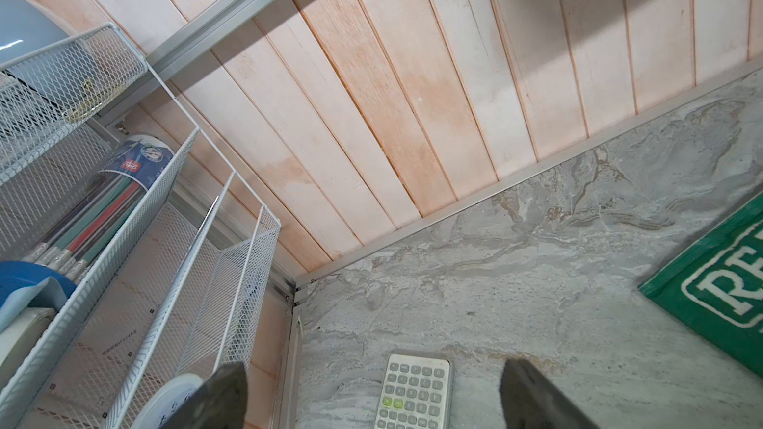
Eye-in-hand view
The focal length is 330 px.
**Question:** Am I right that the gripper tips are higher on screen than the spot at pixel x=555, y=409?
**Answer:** Yes.

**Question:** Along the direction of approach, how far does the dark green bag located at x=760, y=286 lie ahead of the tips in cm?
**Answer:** 14.1 cm.

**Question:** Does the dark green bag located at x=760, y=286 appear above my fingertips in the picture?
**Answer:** Yes.

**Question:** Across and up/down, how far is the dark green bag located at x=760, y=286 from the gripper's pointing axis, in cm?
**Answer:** 31.3 cm to the right, 10.0 cm down.

